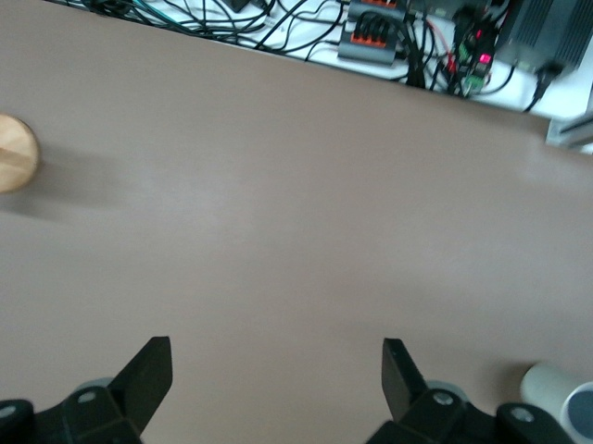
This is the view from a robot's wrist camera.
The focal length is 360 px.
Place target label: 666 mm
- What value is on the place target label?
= The place target label says 666 mm.
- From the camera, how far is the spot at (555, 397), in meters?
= 0.505
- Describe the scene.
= Two black gripper fingers reach in from the bottom over a plain beige-brown surface. A round light wooden object sits at the left edge, and a white cylindrical object with a grey end is at the lower right. Along the top, there is a tangle of black cables and electronic devices with small lit red or pink lights.
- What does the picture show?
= It shows an open black gripper above a mostly empty beige-brown surface, with a wooden object and a white cylinder at the sides and wired electronics at the top.
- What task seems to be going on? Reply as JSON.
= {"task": "unclear", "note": "the gripper is open over a mostly bare surface and holds nothing"}
